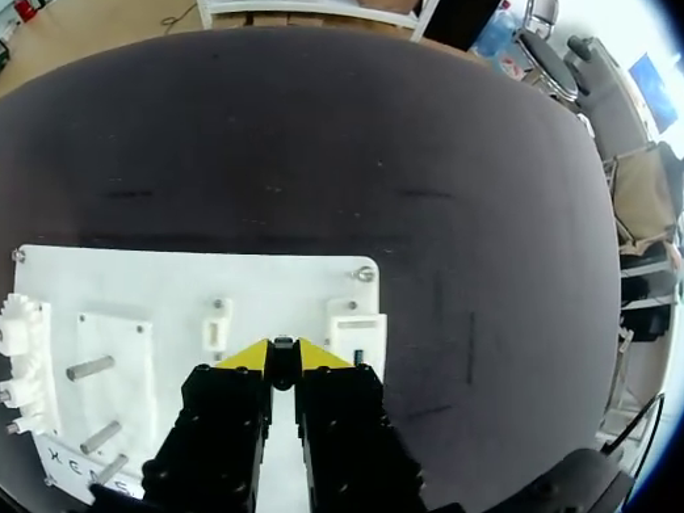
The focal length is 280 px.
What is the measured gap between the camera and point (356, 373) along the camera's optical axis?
0.282 feet

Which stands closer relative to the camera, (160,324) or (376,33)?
(160,324)

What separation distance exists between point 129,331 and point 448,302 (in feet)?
0.69

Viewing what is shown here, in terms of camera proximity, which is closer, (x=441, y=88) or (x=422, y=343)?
(x=422, y=343)

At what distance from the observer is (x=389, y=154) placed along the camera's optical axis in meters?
0.19

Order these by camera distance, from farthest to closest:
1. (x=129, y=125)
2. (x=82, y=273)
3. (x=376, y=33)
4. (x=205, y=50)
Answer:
(x=376, y=33)
(x=205, y=50)
(x=129, y=125)
(x=82, y=273)

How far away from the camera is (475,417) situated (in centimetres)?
18.3

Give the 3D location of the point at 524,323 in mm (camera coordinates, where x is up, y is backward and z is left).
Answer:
(-60, -202, -164)

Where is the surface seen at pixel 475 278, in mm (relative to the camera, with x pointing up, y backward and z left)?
(-18, -195, -103)

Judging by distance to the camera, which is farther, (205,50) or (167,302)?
(205,50)

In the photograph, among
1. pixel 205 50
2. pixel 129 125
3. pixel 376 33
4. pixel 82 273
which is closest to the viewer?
pixel 82 273

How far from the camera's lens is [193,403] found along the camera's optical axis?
62mm

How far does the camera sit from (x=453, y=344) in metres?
0.18

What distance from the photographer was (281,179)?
173 mm

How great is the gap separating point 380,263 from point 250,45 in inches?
8.49

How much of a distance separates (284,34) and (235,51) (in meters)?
0.05

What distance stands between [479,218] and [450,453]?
0.19 metres

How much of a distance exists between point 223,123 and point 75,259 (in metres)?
0.15

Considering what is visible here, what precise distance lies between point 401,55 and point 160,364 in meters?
0.32

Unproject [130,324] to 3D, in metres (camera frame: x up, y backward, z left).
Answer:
(-0.044, -0.128, 0.124)

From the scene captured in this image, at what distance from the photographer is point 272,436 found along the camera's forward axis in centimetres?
14.4

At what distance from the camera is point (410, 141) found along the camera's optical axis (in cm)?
19.8

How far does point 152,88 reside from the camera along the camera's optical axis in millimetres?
161
